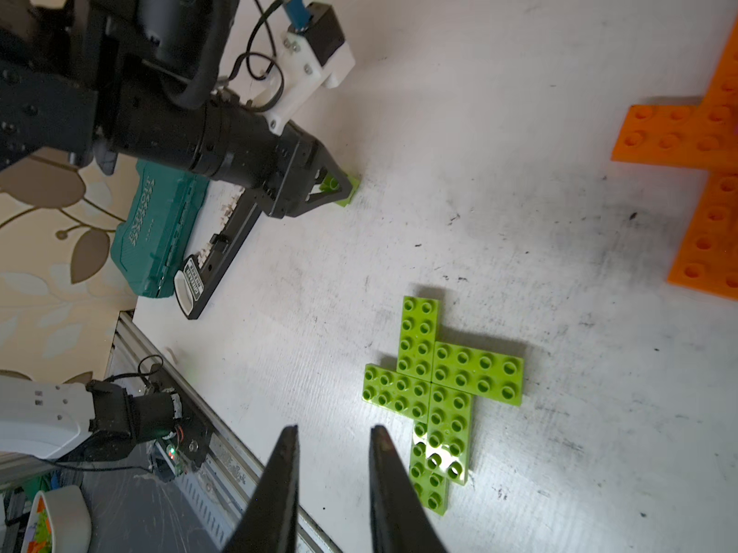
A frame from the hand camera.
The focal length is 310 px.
fingertips to the small green square brick @ (482, 373), forward component along the gripper's pointing direction only? Report lengths in cm. Use a full sentence.
In the gripper's forward direction, the gap from the tips to the small green square brick @ (482, 373) measures 11.5 centimetres.

Do we move right or left to line up with the small green square brick @ (482, 373)? Use a full sentence.
Horizontally, the small green square brick @ (482, 373) is offset from the gripper to the right.

